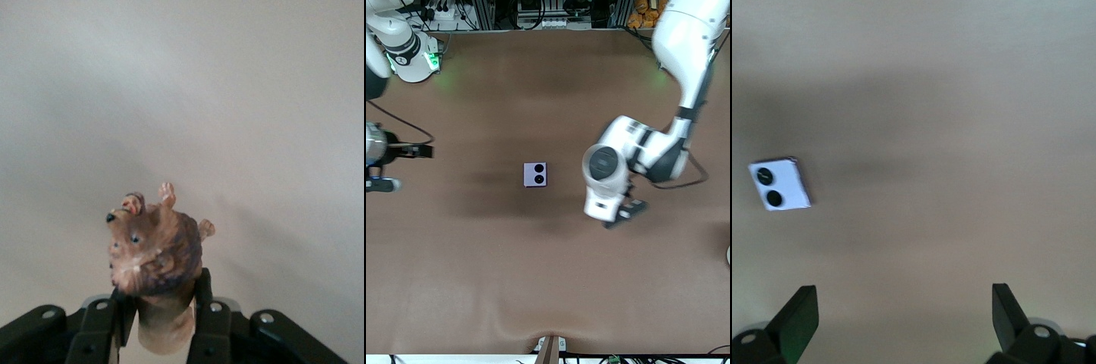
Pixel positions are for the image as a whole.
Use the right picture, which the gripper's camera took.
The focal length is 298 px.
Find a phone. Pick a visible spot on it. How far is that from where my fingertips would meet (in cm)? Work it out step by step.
Where the fingertips would meet: at (905, 289), depth ~ 16.4 cm
Phone: at (780, 184), depth ~ 46.8 cm
Forward = object depth - fingertip depth = 46.8 - 16.4 = 30.4 cm
Right of the fingertips ~ -21.9 cm
Down from the fingertips ~ -5.4 cm
Total distance = sqrt(forward**2 + right**2 + down**2) = sqrt(30.4**2 + (-21.9)**2 + (-5.4)**2) = 37.9 cm
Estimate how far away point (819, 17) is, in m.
0.373
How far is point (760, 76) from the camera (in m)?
0.412
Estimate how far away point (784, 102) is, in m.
0.425
